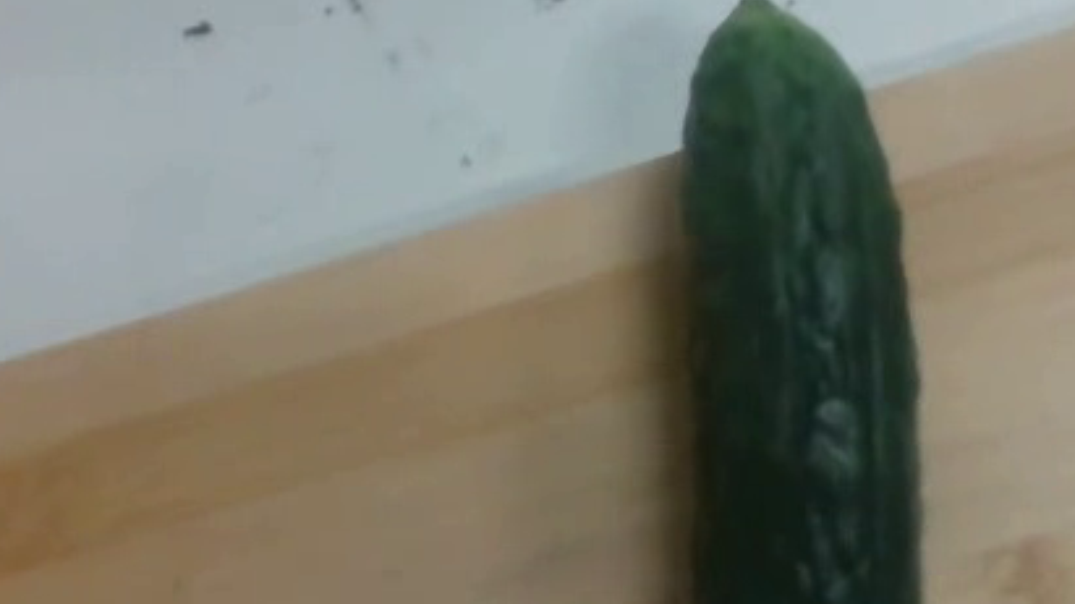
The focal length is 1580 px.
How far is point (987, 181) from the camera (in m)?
0.31
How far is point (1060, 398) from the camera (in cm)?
29.7
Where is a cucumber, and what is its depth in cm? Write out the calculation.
Location: (801, 338)
Opposite edges: (695, 469), (917, 465)
Apparent span = √((917 − 695)² + (469 − 465)²) = 222 px
Real span ≈ 3.9 cm
Distance = focal length × real span ÷ apparent span = 1580 × 3.9 ÷ 222 = 27.8 cm
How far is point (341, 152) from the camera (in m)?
0.33
